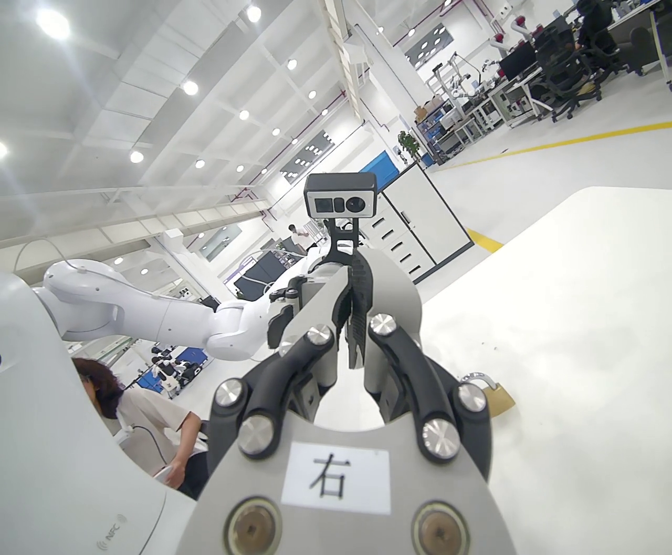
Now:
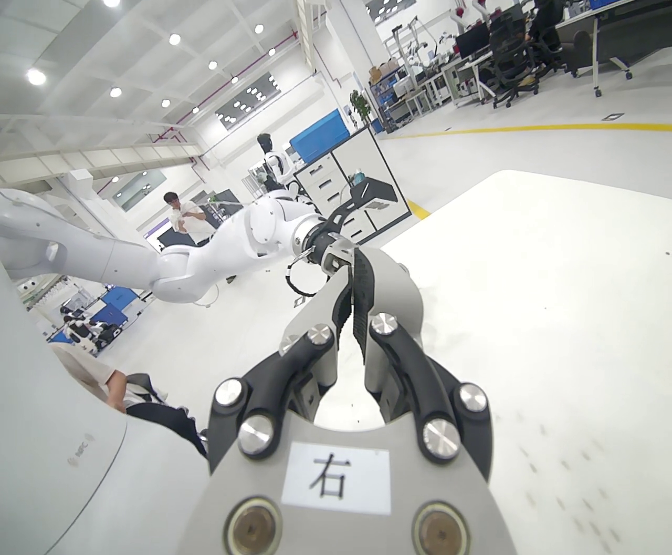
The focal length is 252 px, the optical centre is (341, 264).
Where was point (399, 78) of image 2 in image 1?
[445, 111]
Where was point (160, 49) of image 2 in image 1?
[233, 124]
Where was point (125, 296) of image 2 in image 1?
hidden
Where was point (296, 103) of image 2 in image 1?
[348, 152]
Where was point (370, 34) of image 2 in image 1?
[412, 79]
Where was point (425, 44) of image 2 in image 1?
[468, 75]
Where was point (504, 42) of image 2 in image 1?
[553, 55]
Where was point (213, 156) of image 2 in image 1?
[279, 207]
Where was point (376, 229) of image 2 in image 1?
[435, 263]
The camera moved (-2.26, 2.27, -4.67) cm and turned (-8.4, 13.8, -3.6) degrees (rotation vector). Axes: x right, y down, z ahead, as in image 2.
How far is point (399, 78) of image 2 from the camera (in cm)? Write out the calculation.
Same point in image 1: (445, 111)
Lens distortion: small
With the camera's turn undone = (445, 111) rotated by (8.4, -13.8, 3.6) degrees = (397, 75)
Parallax in y = 75 - 78 = -3 px, too small to triangulate
Depth by eye: about 562.1 cm
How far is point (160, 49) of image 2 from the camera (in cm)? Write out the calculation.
Same point in image 1: (233, 124)
Lens distortion: too large to triangulate
Depth by eye: about 382.7 cm
